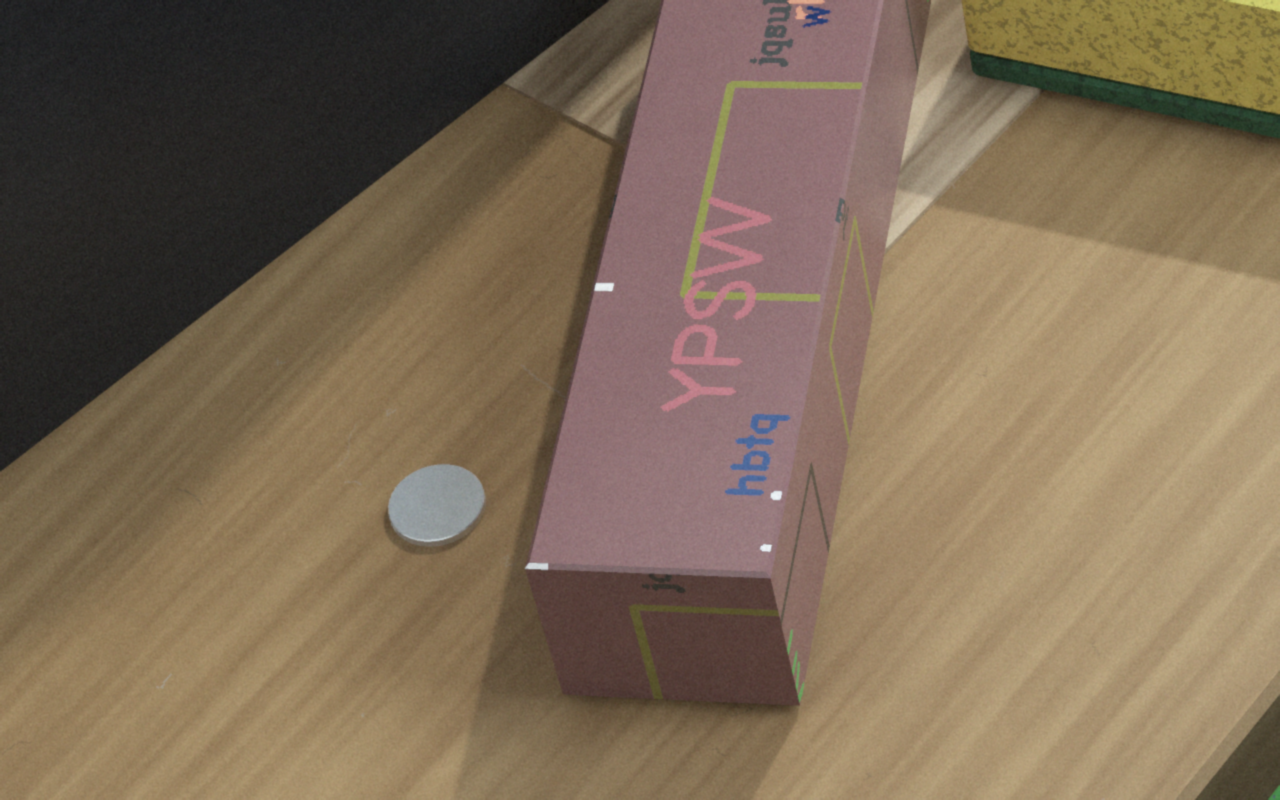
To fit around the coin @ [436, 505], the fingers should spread 1.8 cm.
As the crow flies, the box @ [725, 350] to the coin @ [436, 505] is 7.2 cm.
